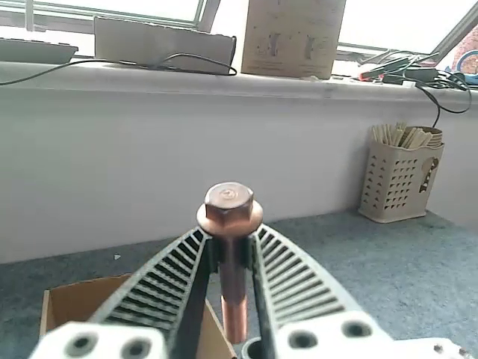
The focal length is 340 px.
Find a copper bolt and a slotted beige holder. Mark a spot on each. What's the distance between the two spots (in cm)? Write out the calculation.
Copper bolt: at (231, 254), depth ≈ 12.1 cm
Slotted beige holder: at (399, 179), depth ≈ 64.4 cm
Difference across the image ≈ 30.9 cm
Depth difference = 64.4 - 12.1 = 52.3 cm
Distance = √(difference across the image² + depth difference²) = √(30.9² + 52.3²) = 60.7 cm
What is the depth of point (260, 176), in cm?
59.7
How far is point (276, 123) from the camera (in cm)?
57.2
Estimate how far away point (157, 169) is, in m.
0.512
